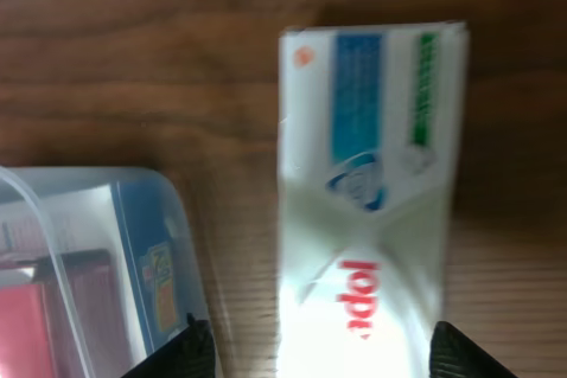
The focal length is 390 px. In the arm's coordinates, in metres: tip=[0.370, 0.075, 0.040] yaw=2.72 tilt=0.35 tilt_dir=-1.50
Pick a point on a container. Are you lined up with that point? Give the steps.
Container: at (23, 236)
Going straight down, the gripper lands at: (336, 310)
Offset right in the picture ≈ -0.136 m
Offset up in the picture ≈ 0.016 m
Picture right, in the arm's axes = (cos(yaw), sin(yaw)) = (cos(2.72), sin(2.72)) = (-0.912, 0.409)
Picture up, in the arm's axes = (-sin(yaw), cos(yaw)) = (-0.409, -0.912)
Move = offset right * picture right + offset up * picture up = -0.136 * (-0.912, 0.409) + 0.016 * (-0.409, -0.912) = (0.117, -0.070) m
Goal = tip + move = (0.370, 0.075) + (0.117, -0.070) = (0.487, 0.005) m
Distance to move = sqrt(0.117^2 + (-0.070)^2) = 0.136 m
Lined up (within 0.02 m)? 0.136 >= 0.02, so no
